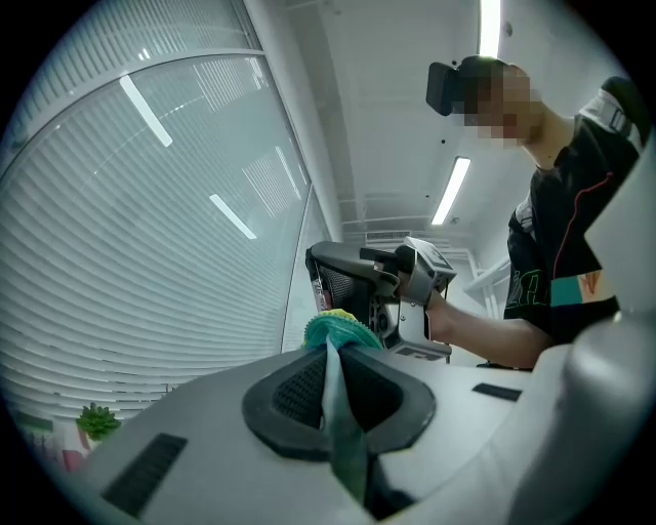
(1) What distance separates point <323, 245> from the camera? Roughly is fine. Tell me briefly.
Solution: Approximately 0.2 meters.
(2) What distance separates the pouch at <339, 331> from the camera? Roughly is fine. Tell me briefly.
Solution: Approximately 0.1 meters.
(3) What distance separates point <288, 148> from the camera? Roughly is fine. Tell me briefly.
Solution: Approximately 0.9 meters.
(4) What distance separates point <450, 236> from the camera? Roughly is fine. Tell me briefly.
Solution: Approximately 2.8 meters.
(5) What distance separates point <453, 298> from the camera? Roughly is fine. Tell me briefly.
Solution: Approximately 2.6 meters.
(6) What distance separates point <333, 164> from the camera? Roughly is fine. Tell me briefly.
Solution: Approximately 2.1 meters.
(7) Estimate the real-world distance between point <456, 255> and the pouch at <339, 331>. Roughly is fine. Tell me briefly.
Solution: 3.8 meters or so.
